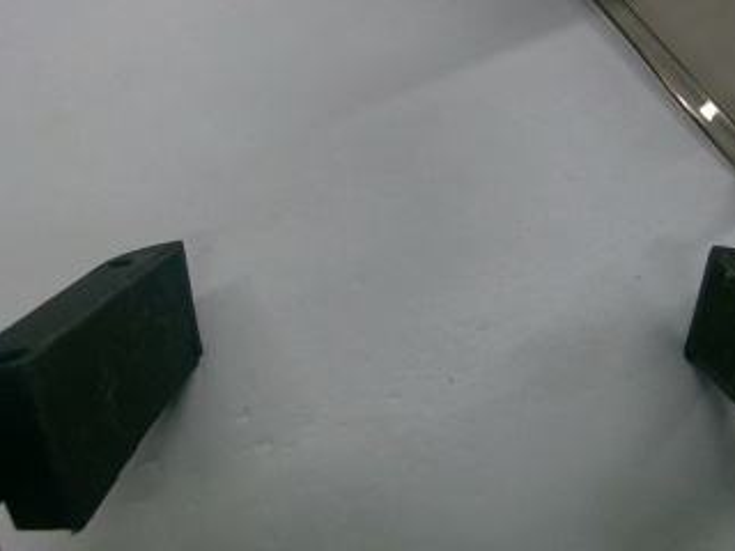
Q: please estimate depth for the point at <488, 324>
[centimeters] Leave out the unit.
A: 9.4
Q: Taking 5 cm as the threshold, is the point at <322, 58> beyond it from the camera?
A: Yes
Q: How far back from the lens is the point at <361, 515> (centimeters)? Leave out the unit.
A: 8.2
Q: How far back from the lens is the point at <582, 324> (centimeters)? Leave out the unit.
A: 9.3
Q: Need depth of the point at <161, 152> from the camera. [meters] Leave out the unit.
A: 0.112
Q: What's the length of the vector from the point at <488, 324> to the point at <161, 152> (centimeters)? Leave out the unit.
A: 7.9
